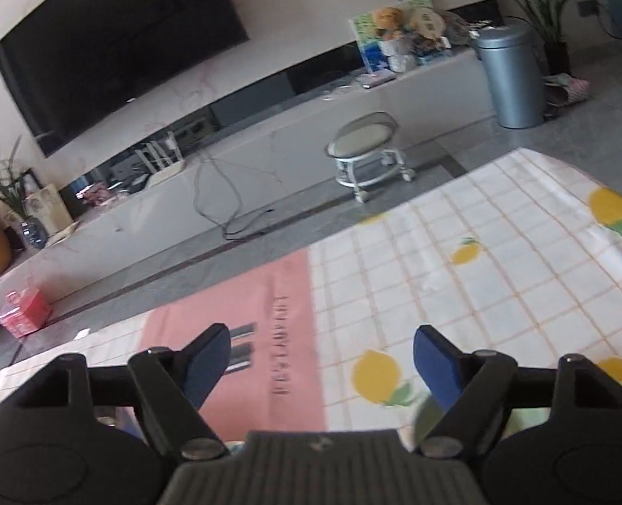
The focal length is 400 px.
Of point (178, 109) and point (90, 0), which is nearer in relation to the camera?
point (90, 0)

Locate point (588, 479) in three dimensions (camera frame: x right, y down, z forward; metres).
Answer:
(0.041, 0.035, 0.044)

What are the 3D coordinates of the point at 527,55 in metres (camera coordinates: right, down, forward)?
(0.812, -0.735, 1.241)

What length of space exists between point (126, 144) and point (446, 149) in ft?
4.847

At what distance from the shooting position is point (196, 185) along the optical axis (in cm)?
169.9

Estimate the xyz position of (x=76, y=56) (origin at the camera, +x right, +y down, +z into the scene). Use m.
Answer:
(-1.066, -0.863, 1.454)

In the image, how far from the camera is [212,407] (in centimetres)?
42.0

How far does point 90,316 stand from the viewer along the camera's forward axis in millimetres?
1653

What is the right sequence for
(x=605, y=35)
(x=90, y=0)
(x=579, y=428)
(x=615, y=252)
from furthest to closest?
(x=605, y=35)
(x=90, y=0)
(x=615, y=252)
(x=579, y=428)

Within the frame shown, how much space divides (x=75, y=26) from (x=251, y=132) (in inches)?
38.42

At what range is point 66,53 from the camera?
4.714 ft

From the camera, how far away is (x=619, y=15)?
1.480 m

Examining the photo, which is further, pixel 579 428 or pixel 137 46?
pixel 137 46

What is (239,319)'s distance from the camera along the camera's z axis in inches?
20.89

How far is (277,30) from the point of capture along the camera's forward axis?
5.186ft

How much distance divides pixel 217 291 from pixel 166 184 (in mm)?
1237

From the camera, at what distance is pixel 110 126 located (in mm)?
1745

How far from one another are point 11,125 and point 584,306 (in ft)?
7.824

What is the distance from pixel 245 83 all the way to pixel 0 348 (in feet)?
6.769

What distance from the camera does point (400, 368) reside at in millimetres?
368

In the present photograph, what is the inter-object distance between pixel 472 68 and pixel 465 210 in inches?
50.46

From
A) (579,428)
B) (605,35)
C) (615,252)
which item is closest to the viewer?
(579,428)

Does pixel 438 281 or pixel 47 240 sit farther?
pixel 47 240
